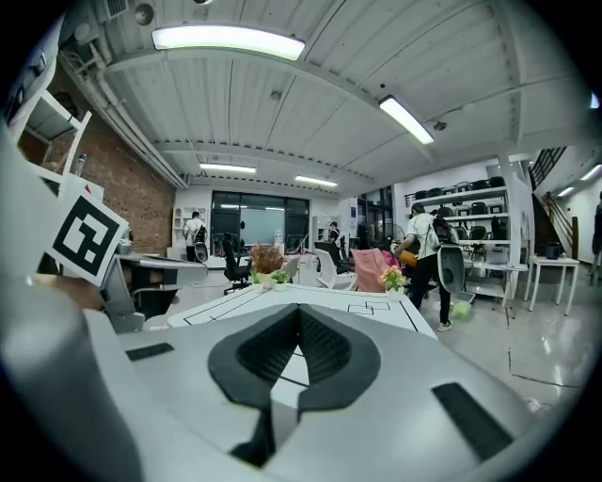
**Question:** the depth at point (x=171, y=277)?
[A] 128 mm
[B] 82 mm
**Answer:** [A]

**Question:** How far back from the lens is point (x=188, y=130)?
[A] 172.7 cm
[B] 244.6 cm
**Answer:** [A]

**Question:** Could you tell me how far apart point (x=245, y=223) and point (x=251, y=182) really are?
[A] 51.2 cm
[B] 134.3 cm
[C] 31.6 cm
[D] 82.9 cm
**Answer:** [B]

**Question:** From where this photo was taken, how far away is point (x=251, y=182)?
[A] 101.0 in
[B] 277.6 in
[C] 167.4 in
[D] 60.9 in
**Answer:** [C]

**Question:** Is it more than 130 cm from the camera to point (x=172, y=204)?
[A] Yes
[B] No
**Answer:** [A]

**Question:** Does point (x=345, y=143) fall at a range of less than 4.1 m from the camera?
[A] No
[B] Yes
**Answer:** [B]

